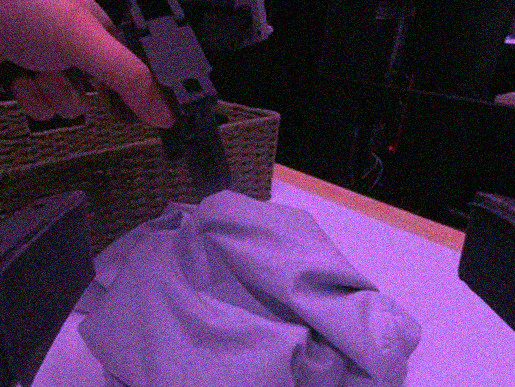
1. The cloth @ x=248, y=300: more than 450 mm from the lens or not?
No
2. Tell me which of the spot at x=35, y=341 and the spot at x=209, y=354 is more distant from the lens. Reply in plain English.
That's the spot at x=209, y=354.
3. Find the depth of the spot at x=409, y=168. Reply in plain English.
About 1725 mm from the camera.
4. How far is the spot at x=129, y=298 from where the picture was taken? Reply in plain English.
Around 239 mm.
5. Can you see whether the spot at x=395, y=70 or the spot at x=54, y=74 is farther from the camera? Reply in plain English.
That's the spot at x=395, y=70.
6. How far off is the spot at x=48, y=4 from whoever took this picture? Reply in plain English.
The spot at x=48, y=4 sits about 179 mm away.
